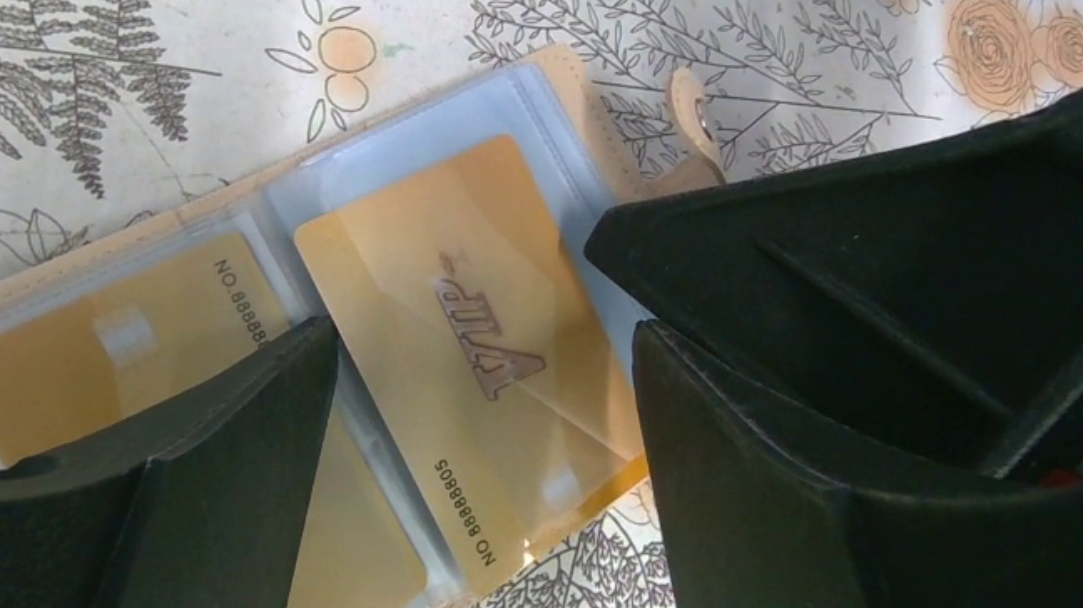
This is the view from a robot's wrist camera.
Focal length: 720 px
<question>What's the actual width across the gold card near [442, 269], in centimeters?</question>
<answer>around 5.3cm</answer>
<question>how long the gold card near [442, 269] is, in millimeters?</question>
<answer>around 86mm</answer>
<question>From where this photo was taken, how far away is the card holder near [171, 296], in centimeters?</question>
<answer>around 14.1cm</answer>
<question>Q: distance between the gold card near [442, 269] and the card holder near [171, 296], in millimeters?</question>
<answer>around 54mm</answer>
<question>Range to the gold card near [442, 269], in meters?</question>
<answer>around 0.154m</answer>
